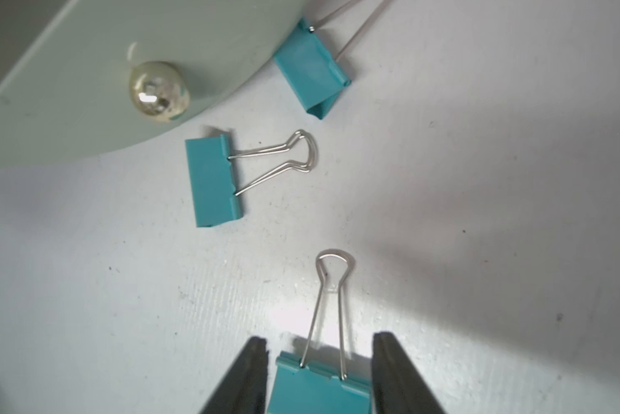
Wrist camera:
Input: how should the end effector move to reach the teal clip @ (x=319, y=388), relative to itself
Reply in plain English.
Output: The fingertips need to go 0 in right, 2 in down and 1 in forward.
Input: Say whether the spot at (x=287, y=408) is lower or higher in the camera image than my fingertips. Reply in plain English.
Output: In the camera image, the spot at (x=287, y=408) appears lower than the fingertips.
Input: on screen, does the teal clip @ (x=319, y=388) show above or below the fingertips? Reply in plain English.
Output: The teal clip @ (x=319, y=388) appears below the fingertips in the picture.
